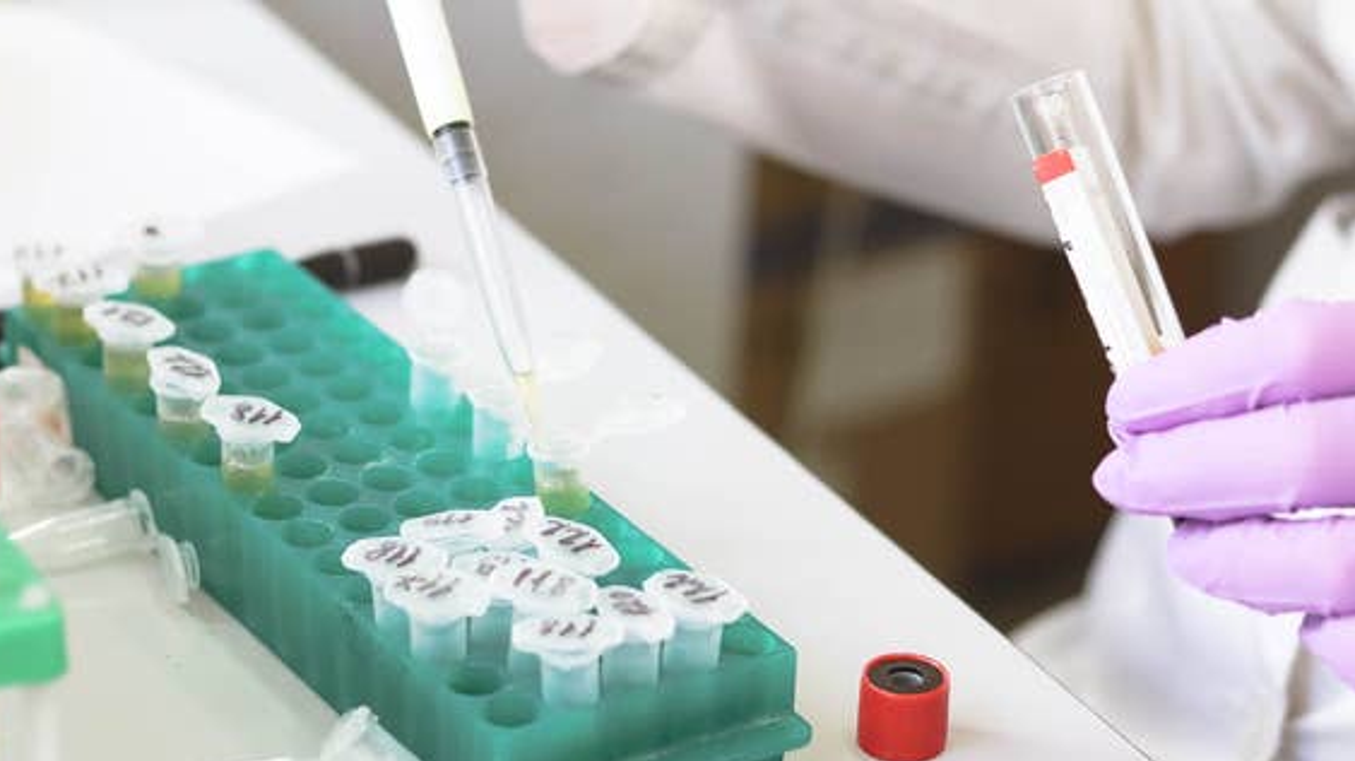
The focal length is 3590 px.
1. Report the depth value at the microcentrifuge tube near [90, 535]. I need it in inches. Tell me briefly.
It's roughly 29.2 inches from the lens.
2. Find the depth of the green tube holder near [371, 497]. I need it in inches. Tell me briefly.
Its depth is about 28.1 inches.
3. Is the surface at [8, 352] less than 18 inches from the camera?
nope
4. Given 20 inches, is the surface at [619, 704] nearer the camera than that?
nope
